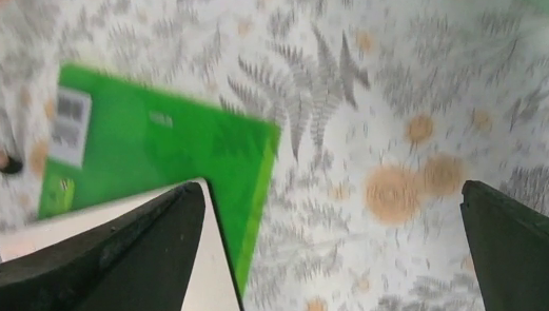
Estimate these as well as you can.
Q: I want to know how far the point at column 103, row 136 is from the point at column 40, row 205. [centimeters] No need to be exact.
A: roughly 11 cm
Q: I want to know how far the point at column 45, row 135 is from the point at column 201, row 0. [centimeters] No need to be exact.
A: roughly 23 cm
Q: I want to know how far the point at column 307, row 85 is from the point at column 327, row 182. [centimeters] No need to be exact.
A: roughly 8 cm
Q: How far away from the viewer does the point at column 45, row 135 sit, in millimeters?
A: Roughly 502 mm from the viewpoint.
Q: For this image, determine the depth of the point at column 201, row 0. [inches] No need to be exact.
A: The point at column 201, row 0 sits about 16 in away.
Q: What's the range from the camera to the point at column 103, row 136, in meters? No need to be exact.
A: Maybe 0.47 m.
